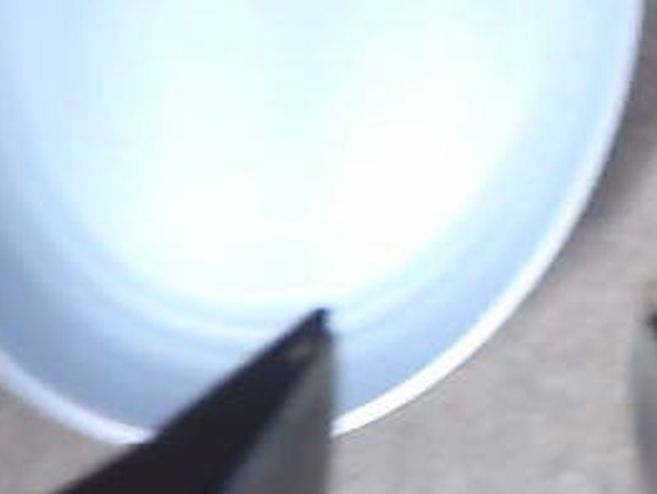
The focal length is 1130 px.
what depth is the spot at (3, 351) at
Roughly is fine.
~0.26 meters
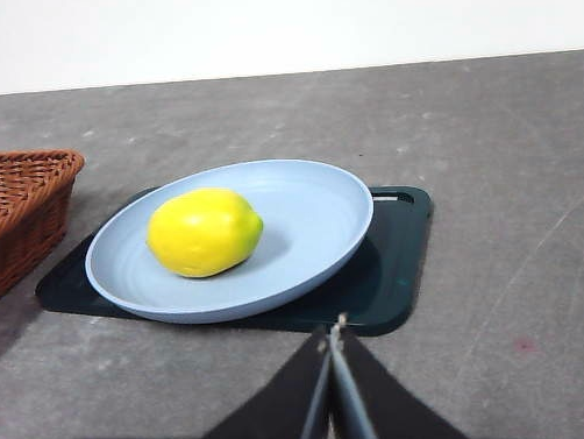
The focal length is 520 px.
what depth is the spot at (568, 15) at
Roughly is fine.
~0.64 meters
